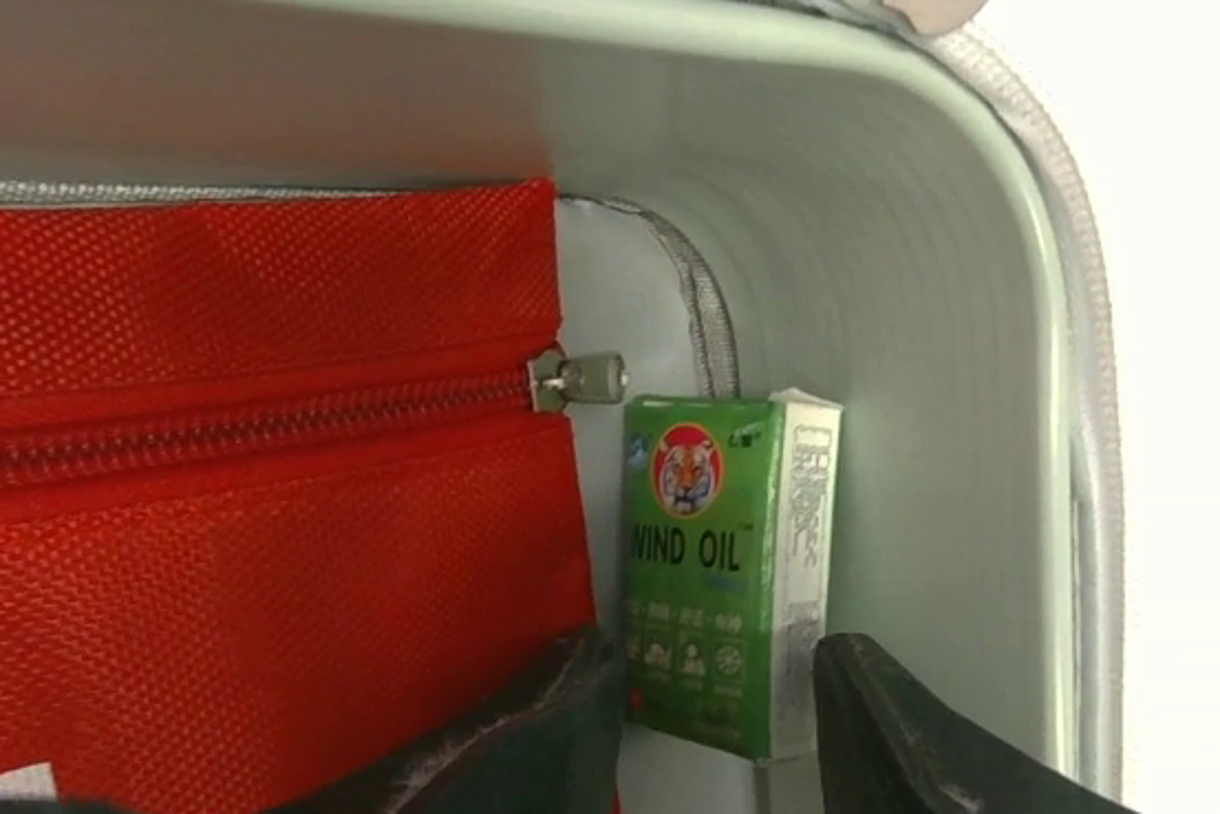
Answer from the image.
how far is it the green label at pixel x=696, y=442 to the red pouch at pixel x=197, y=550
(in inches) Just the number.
2.7
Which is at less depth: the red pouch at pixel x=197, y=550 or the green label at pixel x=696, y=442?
red pouch
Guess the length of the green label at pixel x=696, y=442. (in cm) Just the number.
5.3
